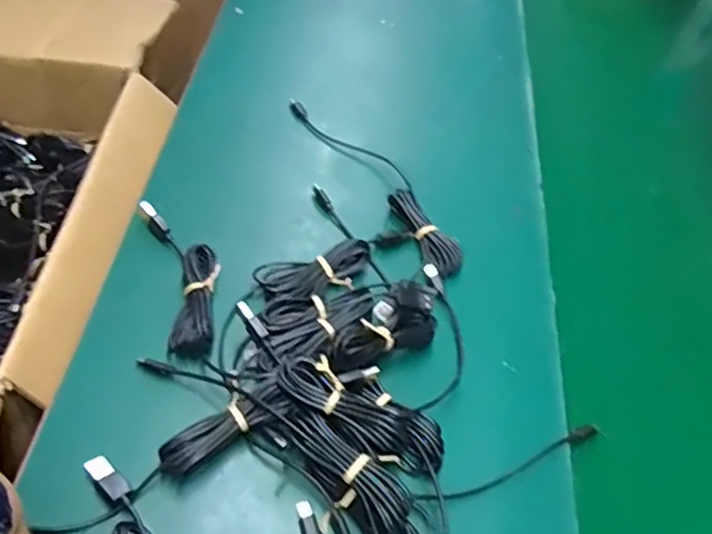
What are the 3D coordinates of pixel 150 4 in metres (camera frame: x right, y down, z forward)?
(-0.254, -0.324, 0.787)

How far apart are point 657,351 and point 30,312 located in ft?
2.221

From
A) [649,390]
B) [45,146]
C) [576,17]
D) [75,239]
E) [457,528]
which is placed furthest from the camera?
[576,17]

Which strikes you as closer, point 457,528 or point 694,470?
point 457,528

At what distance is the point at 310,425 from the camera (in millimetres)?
412

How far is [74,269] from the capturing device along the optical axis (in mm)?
457

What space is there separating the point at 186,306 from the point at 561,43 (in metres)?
0.883

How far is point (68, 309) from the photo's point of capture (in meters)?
0.442

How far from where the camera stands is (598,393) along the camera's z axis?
0.807m

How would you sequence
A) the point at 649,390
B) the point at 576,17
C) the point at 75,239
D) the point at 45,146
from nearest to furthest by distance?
the point at 75,239, the point at 45,146, the point at 649,390, the point at 576,17

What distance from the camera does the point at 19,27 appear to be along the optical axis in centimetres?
79.7

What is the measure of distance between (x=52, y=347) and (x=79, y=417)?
51 mm

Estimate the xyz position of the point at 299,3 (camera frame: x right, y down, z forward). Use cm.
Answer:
(-6.2, -29.2, 70.7)

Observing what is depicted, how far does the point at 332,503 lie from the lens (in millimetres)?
404

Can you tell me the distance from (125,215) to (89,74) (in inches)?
9.63

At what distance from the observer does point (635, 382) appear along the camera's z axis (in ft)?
2.570

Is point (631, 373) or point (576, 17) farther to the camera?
point (576, 17)

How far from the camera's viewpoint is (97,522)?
37.8 centimetres

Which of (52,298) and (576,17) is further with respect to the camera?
(576,17)

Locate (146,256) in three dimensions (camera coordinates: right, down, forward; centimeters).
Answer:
(-16.1, -0.9, 49.3)

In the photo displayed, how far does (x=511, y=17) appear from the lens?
2.478 feet

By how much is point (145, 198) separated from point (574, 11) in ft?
2.747

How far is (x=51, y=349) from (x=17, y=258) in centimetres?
23.8
